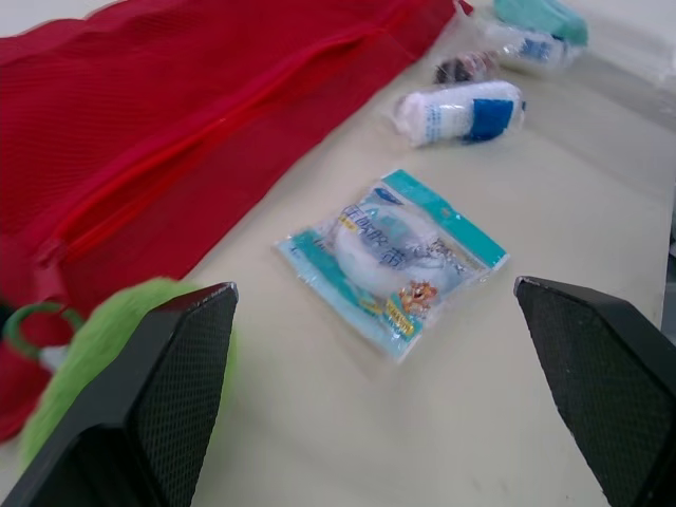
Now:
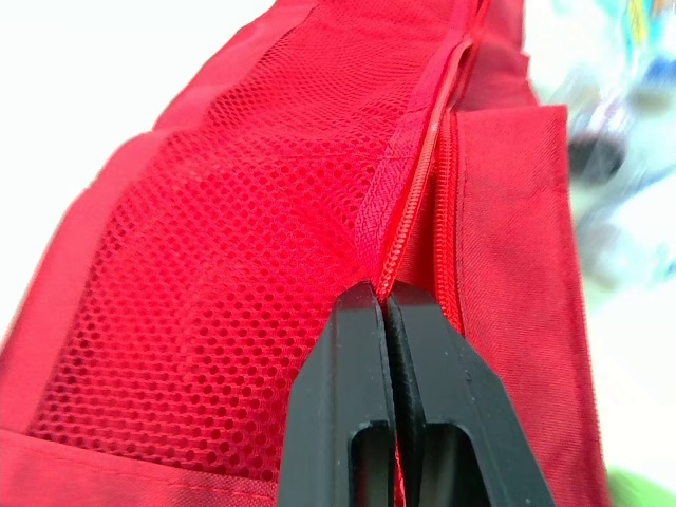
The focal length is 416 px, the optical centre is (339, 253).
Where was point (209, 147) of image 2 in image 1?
out of view
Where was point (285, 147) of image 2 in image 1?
out of view
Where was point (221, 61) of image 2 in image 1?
out of view
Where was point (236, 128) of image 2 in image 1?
out of view
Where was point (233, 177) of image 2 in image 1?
out of view
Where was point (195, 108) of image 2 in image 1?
out of view
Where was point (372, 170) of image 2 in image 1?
out of view
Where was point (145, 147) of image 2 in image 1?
out of view
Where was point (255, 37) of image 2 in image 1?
out of view
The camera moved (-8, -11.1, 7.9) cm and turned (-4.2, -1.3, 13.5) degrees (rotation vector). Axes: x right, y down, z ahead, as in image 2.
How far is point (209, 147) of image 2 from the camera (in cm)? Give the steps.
Match in image 1: out of view, so can't triangulate
Depth ≈ 15.5 cm
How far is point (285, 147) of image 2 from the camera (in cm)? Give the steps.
Match in image 1: out of view, so can't triangulate
Depth ≈ 14.3 cm
